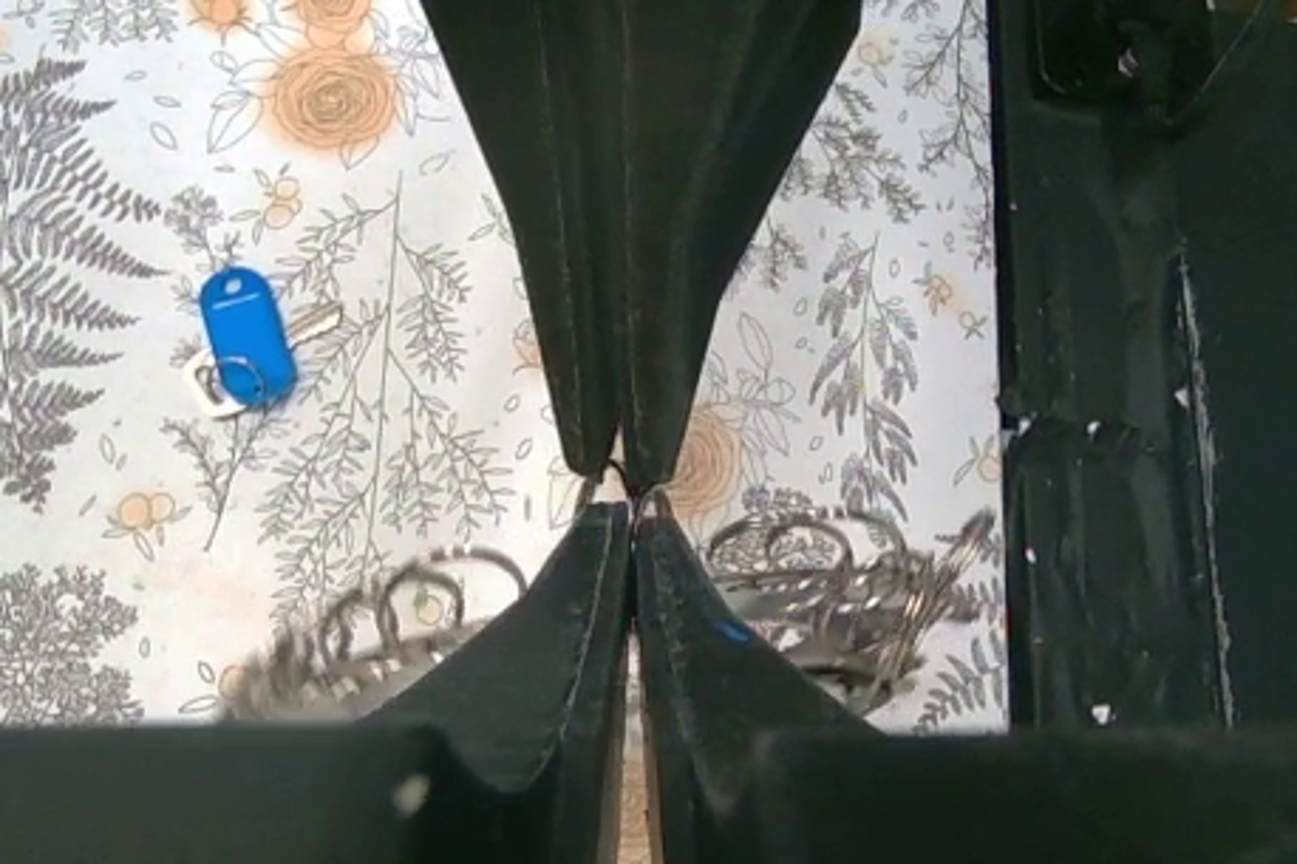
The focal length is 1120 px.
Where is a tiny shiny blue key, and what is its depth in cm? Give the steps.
Location: (247, 335)
Edge pixels: (210, 348), (286, 324)
Size in the image = sqrt((286 - 210)**2 + (348 - 324)**2) = 80 px
Actual size ~ 2.4 cm
Distance from the camera = focal length * actual size / size in the image = 1120 * 2.4 / 80 = 33.6 cm
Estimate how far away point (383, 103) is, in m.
0.384
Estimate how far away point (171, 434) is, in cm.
34.1
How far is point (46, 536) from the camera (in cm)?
32.8
